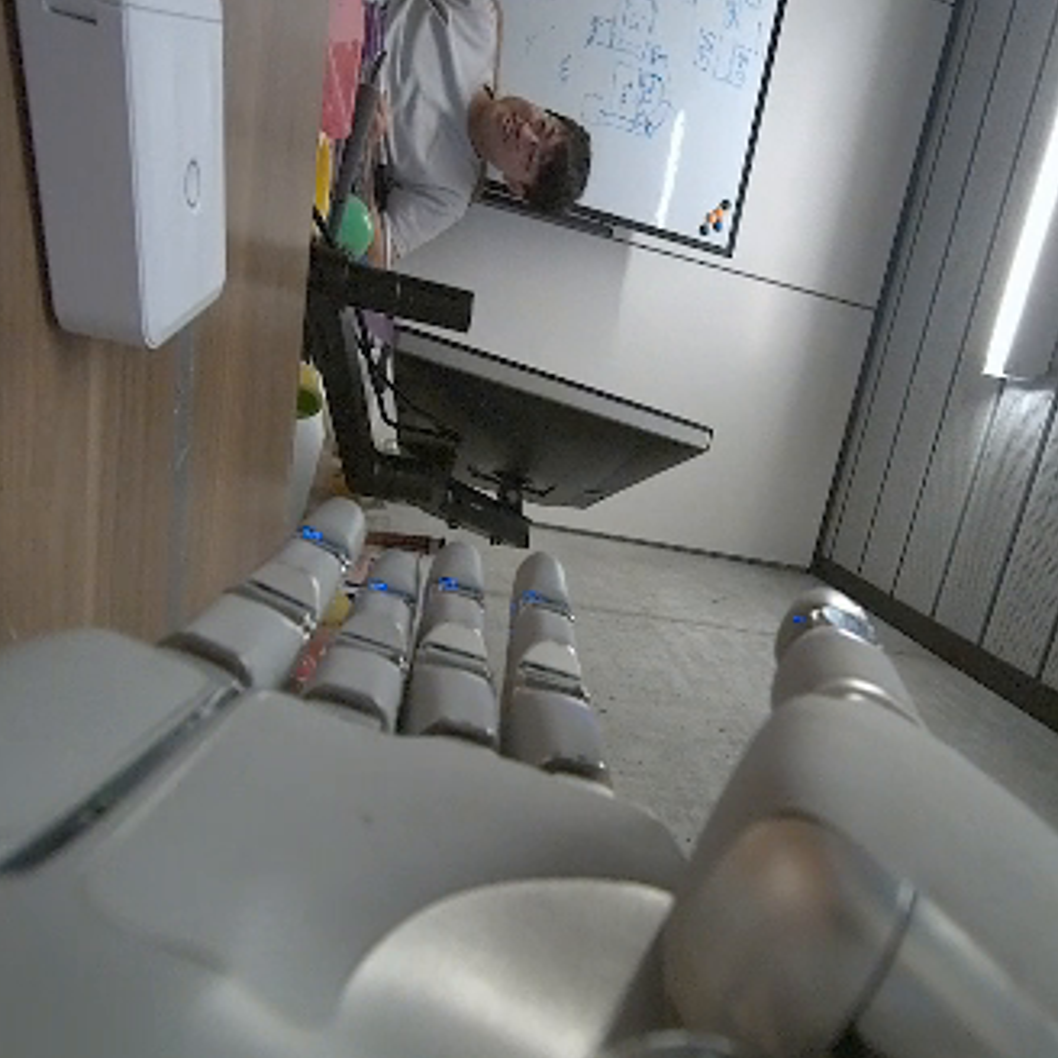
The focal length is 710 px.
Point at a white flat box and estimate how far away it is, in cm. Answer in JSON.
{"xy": [127, 149], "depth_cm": 19.2}
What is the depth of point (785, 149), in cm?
213.0
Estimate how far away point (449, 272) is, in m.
1.993
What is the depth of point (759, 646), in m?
1.703
